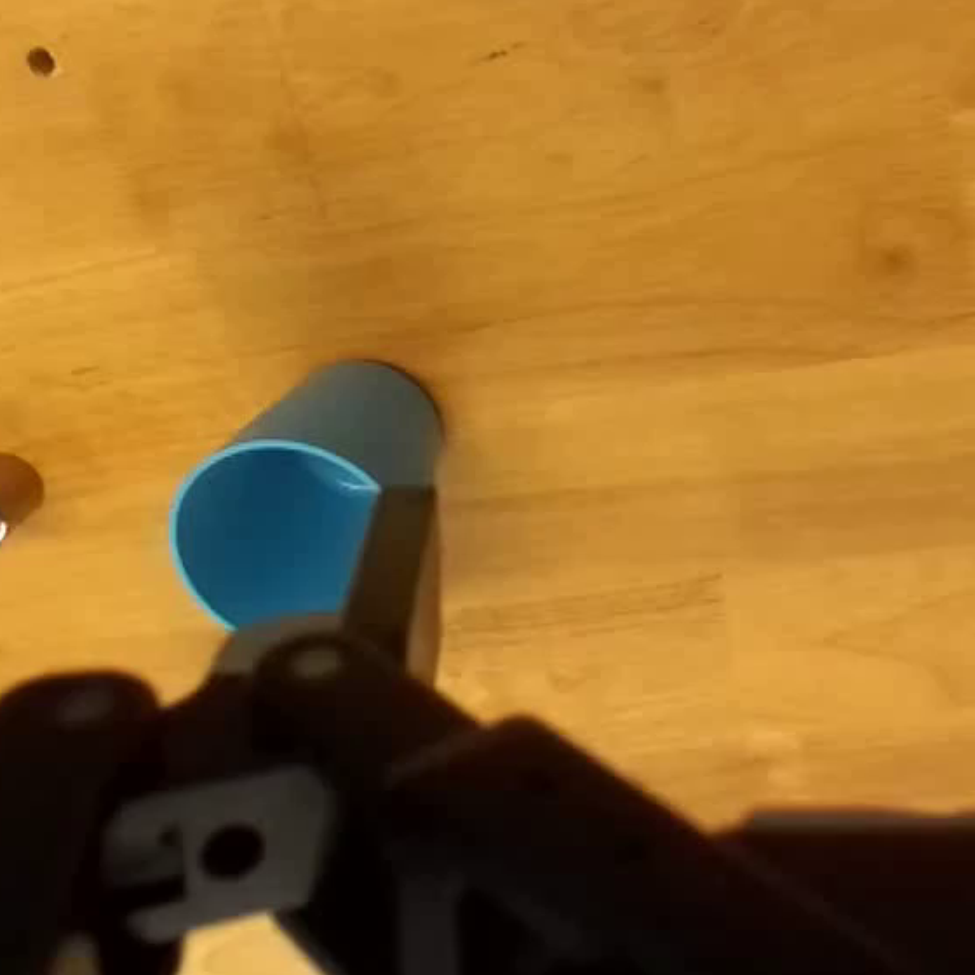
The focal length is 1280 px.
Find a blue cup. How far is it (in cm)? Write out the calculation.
Pixel: (345, 444)
Opposite edges: (201, 605), (421, 386)
Span in pixels = √((421 − 201)² + (605 − 386)²) = 310 px
Actual span ≈ 10.1 cm
Distance from the camera = focal length × actual span / span in pixels = 1280 × 10.1 / 310 = 41.7 cm
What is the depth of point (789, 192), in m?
0.400
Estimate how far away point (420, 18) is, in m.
0.393
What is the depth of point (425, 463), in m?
0.431
